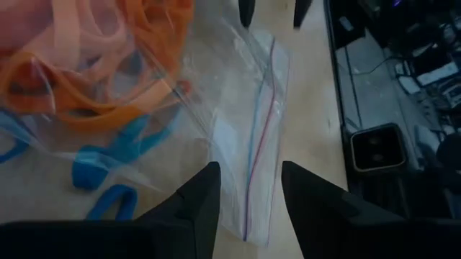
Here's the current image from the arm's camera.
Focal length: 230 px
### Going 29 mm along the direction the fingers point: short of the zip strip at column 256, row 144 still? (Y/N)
Y.

